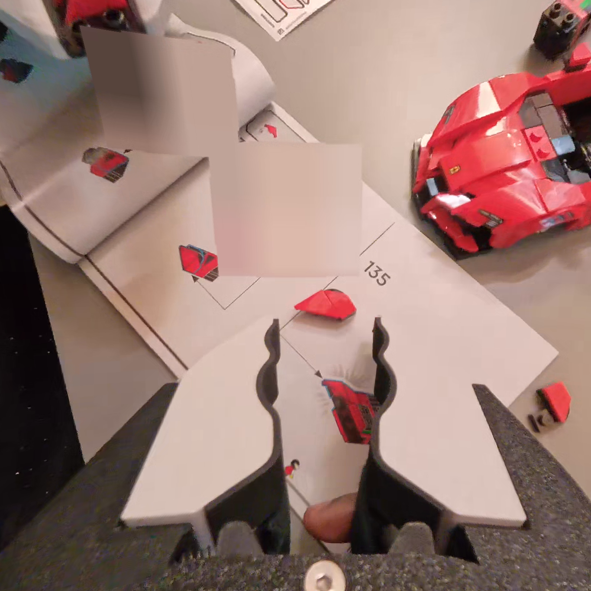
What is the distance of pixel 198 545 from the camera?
2.37 inches

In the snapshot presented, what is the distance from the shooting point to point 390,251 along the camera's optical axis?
0.164 metres

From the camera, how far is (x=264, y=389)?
3.76 inches

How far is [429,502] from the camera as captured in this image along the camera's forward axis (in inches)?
2.26

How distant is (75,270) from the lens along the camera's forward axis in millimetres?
183

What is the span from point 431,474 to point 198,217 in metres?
0.157

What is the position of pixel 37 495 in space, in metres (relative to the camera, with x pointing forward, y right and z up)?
(0.153, -0.111, -0.088)

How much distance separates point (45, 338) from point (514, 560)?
7.90 inches

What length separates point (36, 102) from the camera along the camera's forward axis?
214 mm

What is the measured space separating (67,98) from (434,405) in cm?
23.8

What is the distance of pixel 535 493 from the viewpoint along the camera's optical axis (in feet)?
0.188

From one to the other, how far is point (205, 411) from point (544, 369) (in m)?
0.140

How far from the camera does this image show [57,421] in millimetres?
164

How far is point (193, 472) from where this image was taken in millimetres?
68

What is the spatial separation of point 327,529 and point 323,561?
94 millimetres

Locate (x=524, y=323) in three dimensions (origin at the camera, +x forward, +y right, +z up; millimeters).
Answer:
(144, 102, -13)

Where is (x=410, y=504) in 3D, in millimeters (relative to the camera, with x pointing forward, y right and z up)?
(60, 22, -41)
